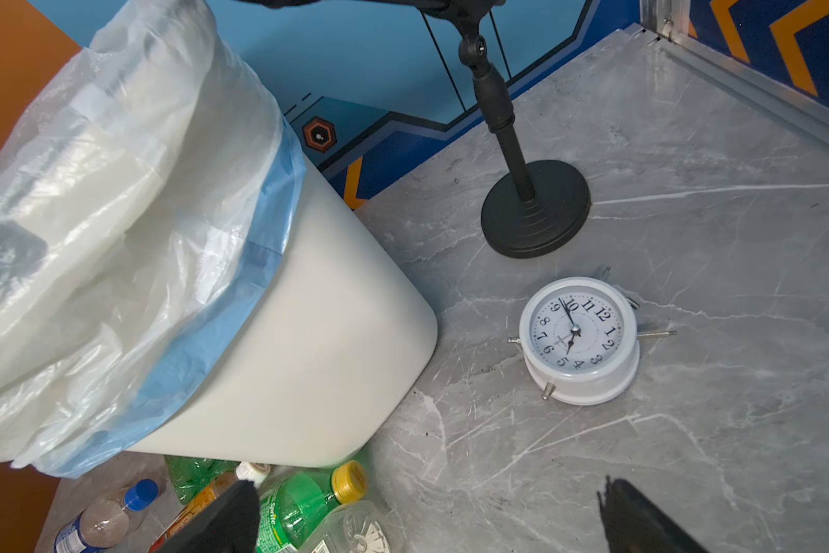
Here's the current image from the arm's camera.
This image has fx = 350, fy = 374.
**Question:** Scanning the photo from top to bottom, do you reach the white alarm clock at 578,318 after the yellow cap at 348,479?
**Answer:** no

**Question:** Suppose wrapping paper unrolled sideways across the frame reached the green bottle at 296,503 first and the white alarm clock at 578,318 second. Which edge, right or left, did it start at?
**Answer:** left

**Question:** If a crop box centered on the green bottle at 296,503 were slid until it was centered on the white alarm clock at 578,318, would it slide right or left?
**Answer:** right

